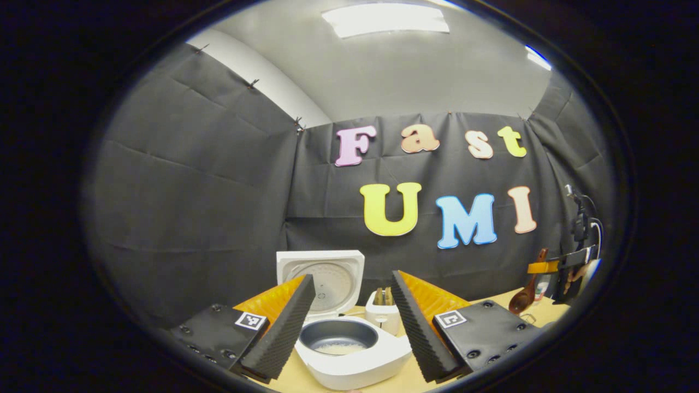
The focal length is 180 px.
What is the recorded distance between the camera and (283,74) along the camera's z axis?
1887 millimetres

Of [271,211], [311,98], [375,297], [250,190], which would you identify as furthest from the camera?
[311,98]

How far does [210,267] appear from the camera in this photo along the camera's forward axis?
0.56 metres

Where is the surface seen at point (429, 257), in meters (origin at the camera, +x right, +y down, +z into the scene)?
(0.418, 0.351, 0.801)

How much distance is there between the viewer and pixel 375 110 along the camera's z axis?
2648mm

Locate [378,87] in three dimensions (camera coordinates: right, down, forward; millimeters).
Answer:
(430, -1898, 2086)

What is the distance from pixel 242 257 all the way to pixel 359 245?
0.67m

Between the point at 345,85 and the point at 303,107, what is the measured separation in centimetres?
78.7

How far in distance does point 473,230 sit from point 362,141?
96.7cm

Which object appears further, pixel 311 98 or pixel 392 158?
pixel 311 98

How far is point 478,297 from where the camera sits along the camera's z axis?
23.56 inches

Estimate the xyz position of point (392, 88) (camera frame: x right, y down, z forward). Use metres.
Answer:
(0.630, -1.855, 2.052)

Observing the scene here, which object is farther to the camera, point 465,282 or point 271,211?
point 271,211

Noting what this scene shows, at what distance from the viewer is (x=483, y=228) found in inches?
27.95

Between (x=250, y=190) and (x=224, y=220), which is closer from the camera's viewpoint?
(x=224, y=220)

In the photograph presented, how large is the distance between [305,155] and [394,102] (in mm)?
2001

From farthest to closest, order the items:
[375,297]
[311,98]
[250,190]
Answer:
[311,98], [250,190], [375,297]

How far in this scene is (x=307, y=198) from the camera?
3.858 feet

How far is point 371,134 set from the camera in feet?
3.83

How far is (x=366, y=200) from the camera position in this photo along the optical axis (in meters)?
1.02

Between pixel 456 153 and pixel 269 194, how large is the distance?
1217 mm

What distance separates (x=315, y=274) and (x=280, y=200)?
834mm

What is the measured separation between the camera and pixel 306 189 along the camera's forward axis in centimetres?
120.7
